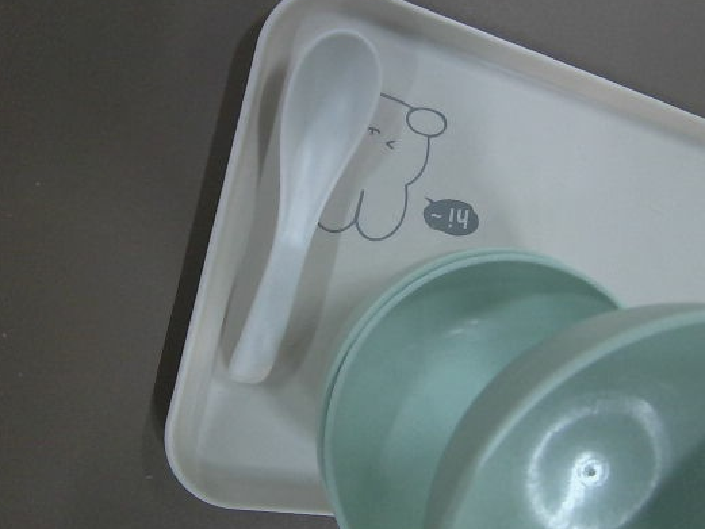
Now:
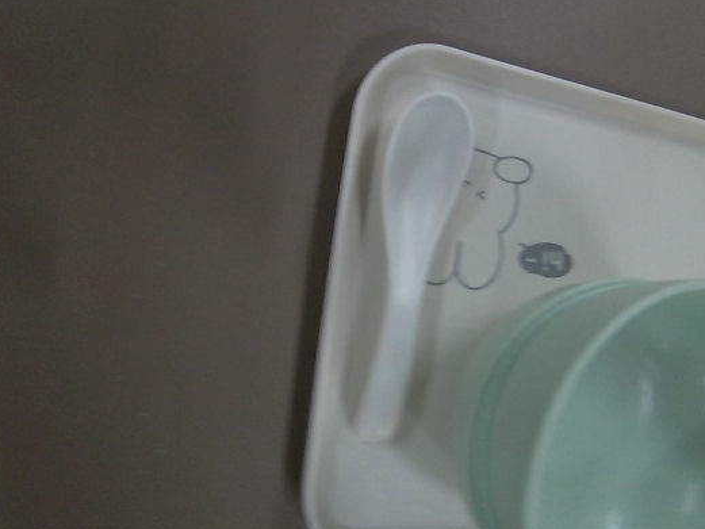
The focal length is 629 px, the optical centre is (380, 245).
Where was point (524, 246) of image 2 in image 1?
[430, 201]
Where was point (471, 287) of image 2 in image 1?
[370, 238]
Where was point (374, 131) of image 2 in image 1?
[281, 67]
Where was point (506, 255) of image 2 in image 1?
[411, 208]
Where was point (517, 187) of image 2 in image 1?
[429, 140]
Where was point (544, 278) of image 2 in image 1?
[448, 235]
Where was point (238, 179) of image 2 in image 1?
[127, 100]
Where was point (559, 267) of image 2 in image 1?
[465, 225]
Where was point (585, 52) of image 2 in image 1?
[515, 7]
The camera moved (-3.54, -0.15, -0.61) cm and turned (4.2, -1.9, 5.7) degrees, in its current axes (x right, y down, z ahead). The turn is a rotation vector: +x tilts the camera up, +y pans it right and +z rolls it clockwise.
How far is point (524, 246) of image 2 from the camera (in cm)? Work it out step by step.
In image 1: (430, 201)
Lens distortion: small
With the camera's turn undone = (430, 201) rotated by (-4.2, 1.9, -5.7) degrees = (449, 241)
Parallax in x = 449 − 524 = -75 px
Pixels from centre = 449 − 380 = 69 px
Depth = (focal length × move right − pixels from centre × move ahead) ÷ parallax = (629 × (-3.54) − 69 × (-0.61)) ÷ (-75) = (-2226.66 − (-42.09)) ÷ (-75) = -2184.57 ÷ (-75) = 29.1 cm
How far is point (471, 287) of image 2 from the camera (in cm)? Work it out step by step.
In image 1: (370, 238)
Lens distortion: small
With the camera's turn undone = (370, 238) rotated by (-4.2, 1.9, -5.7) degrees = (392, 284)
Parallax in x = 392 − 471 = -79 px
Pixels from centre = 392 − 380 = 12 px
Depth = (focal length × move right − pixels from centre × move ahead) ÷ parallax = (629 × (-3.54) − 12 × (-0.61)) ÷ (-79) = (-2226.66 − (-7.32)) ÷ (-79) = -2219.34 ÷ (-79) = 28.1 cm
